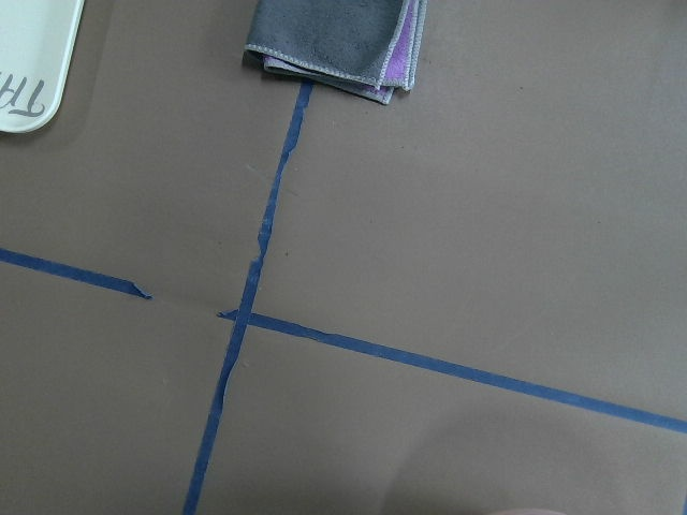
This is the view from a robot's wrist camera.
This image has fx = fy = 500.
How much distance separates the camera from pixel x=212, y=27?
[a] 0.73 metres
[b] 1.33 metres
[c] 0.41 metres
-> c
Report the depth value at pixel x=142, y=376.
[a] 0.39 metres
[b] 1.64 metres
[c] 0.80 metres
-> a
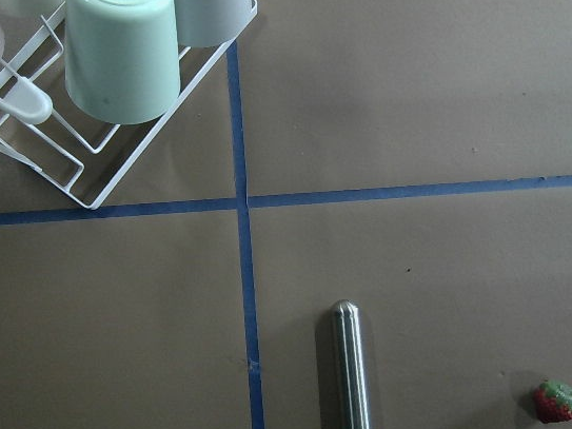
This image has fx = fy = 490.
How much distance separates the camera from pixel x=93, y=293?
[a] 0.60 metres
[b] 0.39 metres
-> b
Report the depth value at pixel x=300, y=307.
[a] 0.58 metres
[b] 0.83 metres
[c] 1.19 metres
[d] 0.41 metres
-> d
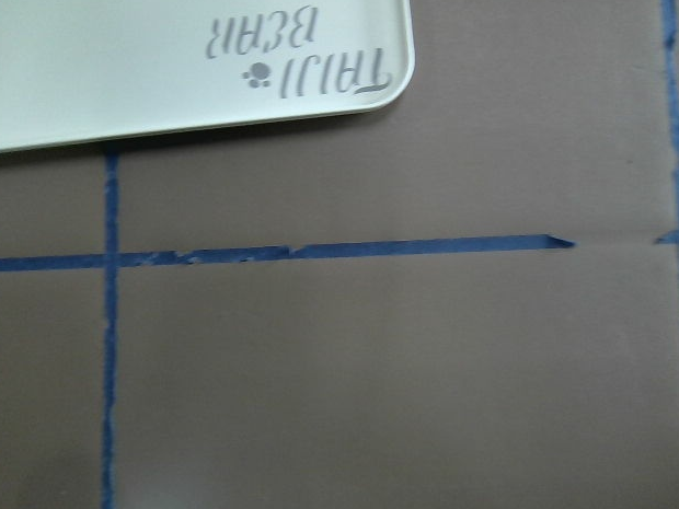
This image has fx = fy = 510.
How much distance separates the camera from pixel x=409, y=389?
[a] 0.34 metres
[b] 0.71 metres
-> a
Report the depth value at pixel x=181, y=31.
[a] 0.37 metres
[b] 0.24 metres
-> a
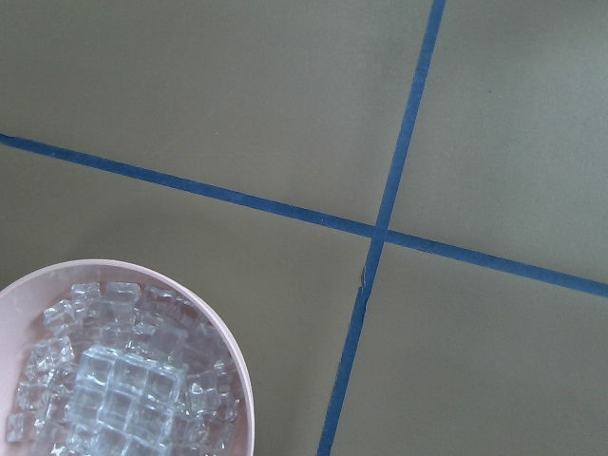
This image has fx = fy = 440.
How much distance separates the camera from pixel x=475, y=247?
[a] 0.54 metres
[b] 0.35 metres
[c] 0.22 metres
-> b
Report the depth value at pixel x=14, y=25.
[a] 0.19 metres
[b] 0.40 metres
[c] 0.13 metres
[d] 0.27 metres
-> b
